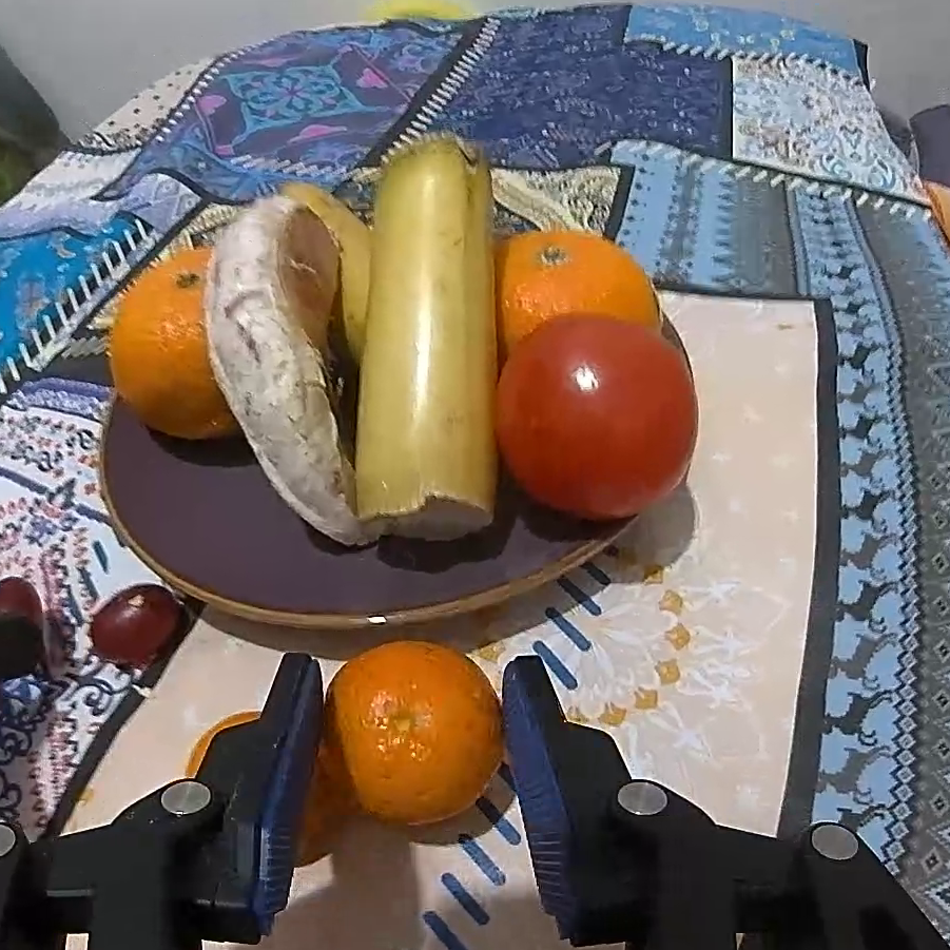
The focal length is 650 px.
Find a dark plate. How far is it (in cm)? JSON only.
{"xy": [257, 559], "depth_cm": 17.3}
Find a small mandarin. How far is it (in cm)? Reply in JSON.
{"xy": [415, 733], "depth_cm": 11.5}
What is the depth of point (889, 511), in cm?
15.3
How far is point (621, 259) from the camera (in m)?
0.176
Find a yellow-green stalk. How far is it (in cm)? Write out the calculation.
Position in the image: (426, 348)
Opposite edges: (365, 338), (496, 338)
Span in the image = 496 - 365 = 131 px
Physical span ≈ 3.3 cm
Depth = focal length · physical span / span in the image = 650 · 3.3 / 131 = 16.4 cm
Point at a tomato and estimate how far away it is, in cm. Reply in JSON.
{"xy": [595, 417], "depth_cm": 13.4}
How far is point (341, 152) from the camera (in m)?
0.372
